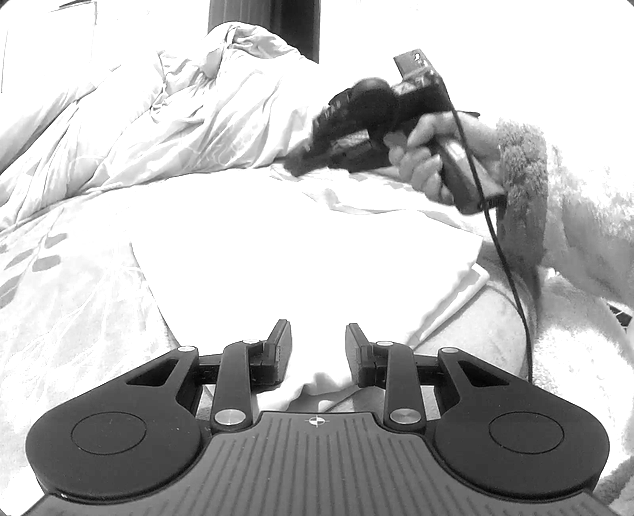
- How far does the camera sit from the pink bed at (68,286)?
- 197 mm.
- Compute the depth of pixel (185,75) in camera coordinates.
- 604 mm.
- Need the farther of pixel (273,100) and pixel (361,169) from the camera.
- Pixel (273,100).
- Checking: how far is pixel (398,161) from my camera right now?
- 255 mm.
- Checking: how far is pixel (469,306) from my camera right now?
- 188 mm.
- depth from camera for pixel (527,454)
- 40 mm.
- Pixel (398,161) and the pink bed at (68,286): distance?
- 327 mm.
